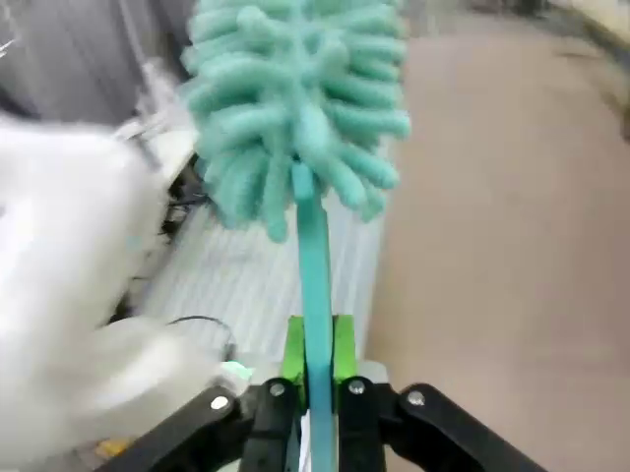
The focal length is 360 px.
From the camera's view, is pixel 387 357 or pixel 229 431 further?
pixel 387 357

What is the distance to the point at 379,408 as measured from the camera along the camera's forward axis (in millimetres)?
90

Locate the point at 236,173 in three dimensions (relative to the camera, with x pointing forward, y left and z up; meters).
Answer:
(0.115, 0.026, 0.023)

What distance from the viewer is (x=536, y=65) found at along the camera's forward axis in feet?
2.126

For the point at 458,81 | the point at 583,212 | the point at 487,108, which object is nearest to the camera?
the point at 583,212

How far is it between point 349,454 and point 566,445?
0.261 meters

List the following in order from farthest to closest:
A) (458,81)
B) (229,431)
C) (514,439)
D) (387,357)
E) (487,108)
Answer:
(458,81), (487,108), (387,357), (514,439), (229,431)

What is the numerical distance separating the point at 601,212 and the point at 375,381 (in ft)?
1.377

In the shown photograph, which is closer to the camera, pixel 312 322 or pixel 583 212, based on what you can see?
pixel 312 322

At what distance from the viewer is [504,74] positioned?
640 mm

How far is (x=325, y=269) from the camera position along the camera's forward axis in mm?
110

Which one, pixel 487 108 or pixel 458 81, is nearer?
pixel 487 108

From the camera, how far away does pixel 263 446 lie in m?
0.076

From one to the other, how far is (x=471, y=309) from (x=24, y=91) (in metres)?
2.034

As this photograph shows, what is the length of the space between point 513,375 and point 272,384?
0.257 meters

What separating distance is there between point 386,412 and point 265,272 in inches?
21.48

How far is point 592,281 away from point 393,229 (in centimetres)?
24.1

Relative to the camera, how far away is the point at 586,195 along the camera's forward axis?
365 millimetres

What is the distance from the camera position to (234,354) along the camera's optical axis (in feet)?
1.711

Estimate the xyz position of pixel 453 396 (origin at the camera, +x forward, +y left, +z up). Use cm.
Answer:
(26.9, -11.9, -13.1)

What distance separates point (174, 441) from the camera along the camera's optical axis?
0.075 meters

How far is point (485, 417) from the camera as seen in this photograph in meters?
0.247

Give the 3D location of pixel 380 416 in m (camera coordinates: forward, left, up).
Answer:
(0.088, -0.018, -0.047)
